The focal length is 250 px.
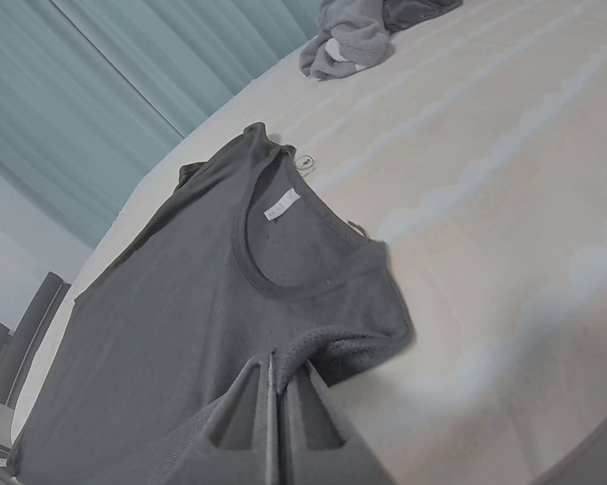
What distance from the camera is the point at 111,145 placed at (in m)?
1.363

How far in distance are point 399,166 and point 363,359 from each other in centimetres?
12.3

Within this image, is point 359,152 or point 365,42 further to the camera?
point 365,42

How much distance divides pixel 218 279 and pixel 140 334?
0.110 metres

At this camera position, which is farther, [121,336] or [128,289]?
[128,289]

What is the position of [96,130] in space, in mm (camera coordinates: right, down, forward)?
(-1444, -789, 1257)

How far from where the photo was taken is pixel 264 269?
159 mm

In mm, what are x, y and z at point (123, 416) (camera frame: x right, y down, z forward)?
(-135, 141, 138)

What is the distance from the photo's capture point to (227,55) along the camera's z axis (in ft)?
3.750

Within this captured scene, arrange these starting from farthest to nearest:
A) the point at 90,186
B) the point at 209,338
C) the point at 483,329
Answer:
the point at 90,186
the point at 209,338
the point at 483,329

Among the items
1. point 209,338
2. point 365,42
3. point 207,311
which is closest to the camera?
point 209,338

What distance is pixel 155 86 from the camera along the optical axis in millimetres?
1169

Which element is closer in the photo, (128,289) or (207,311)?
(207,311)

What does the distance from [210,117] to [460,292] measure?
3.853 ft

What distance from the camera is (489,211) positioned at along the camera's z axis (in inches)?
4.18

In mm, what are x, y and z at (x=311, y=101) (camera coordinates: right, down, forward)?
(15, -206, 329)

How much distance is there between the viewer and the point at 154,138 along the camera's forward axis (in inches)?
55.45

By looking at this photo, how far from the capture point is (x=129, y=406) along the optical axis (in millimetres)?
142

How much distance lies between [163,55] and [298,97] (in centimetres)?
134.5

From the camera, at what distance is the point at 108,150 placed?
1.386 meters

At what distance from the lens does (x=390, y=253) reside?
0.411 feet

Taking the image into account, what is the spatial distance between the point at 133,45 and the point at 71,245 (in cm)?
193.2

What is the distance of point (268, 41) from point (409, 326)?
158.9cm
